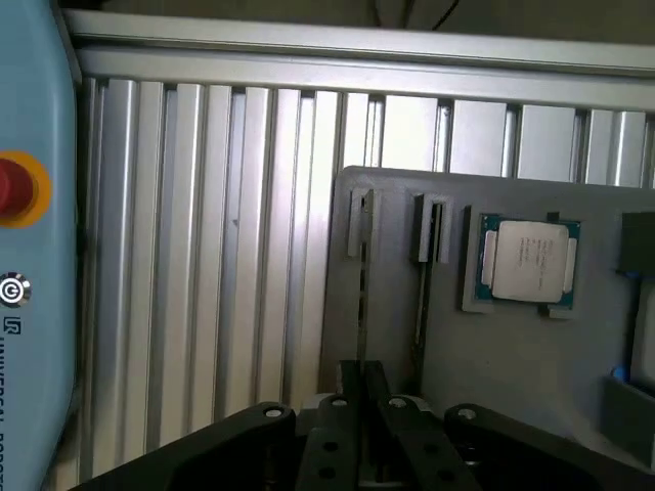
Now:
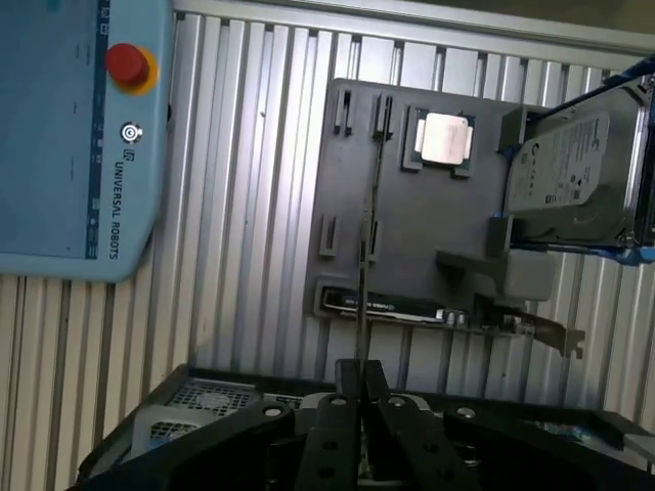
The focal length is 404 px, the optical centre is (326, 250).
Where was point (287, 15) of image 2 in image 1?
[264, 70]
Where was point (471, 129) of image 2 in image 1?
[574, 243]
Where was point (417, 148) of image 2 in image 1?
[484, 279]
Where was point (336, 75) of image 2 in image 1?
[346, 159]
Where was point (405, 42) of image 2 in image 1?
[455, 100]
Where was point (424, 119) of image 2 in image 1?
[494, 230]
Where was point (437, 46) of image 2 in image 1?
[507, 103]
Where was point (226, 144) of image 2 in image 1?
[181, 276]
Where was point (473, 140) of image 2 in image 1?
[577, 260]
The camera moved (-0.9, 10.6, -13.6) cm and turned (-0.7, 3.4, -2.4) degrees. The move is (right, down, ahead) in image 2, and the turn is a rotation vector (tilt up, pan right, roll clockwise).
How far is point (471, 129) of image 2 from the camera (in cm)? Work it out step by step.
Match in image 1: (574, 243)
Lens distortion: small
Corrected for the turn = (574, 243) rotated by (0.7, -3.4, 2.4) degrees = (542, 248)
Shift in y = 248 - 129 = 119 px
Pixels from centre = 248 - 250 = -2 px
Depth = (focal length * move down - pixels from centre * move ahead) / shift = (404 * 10.6 - (-2) * (-13.6)) / 119 = (4282.4 - 27.2) / 119 = 4255.2 / 119 = 35.8 cm
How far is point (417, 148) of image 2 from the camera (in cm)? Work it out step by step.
Match in image 1: (484, 279)
Lens distortion: small
Corrected for the turn = (484, 279) rotated by (0.7, -3.4, 2.4) degrees = (456, 279)
Shift in y = 279 - 148 = 131 px
Pixels from centre = 279 - 250 = 29 px
Depth = (focal length * move down - pixels from centre * move ahead) / shift = (404 * 10.6 - 29 * (-13.6)) / 131 = (4282.4 - (-394.4)) / 131 = 4676.8 / 131 = 35.7 cm
